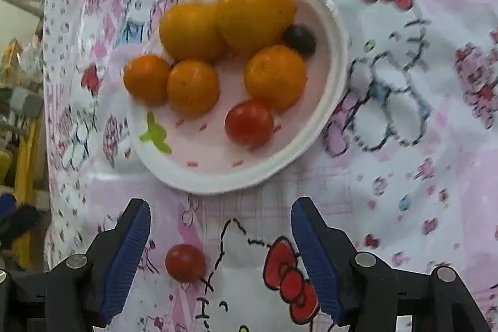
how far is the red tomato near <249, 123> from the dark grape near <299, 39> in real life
That's roughly 7.1cm.
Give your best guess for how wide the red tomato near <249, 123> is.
I'd estimate 3.4cm.
